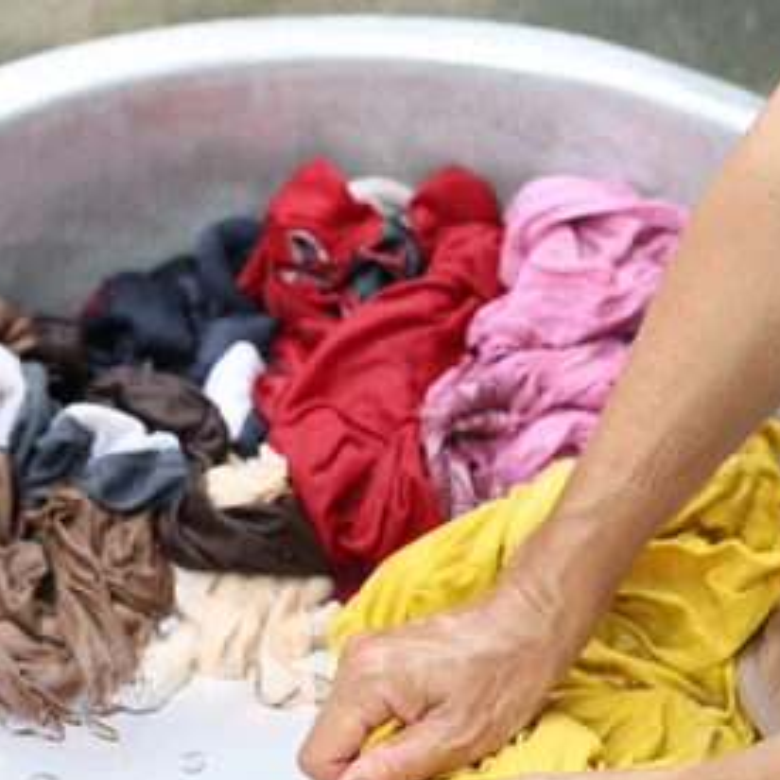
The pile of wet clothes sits 1.04 metres from the camera.
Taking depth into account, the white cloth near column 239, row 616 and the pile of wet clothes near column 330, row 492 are 0.07 metres apart.
